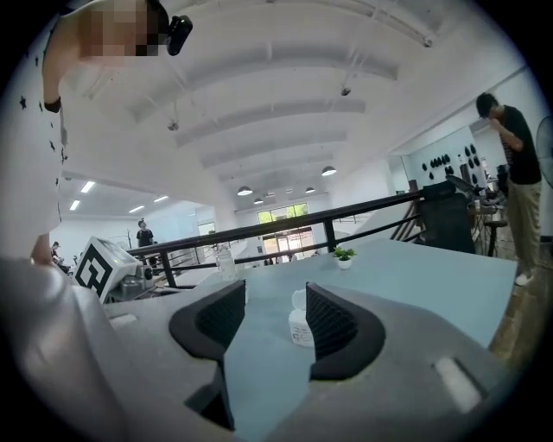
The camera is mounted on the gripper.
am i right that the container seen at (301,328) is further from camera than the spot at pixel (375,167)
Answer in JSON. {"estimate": false}
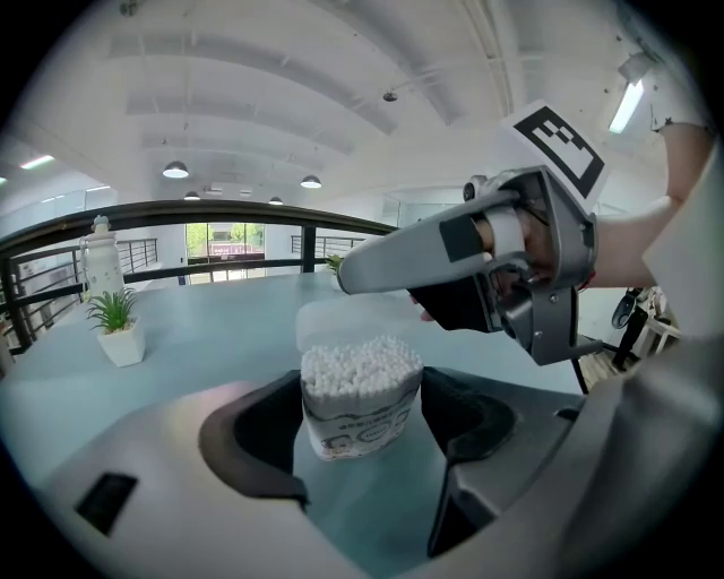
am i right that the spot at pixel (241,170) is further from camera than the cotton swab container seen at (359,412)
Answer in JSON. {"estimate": true}
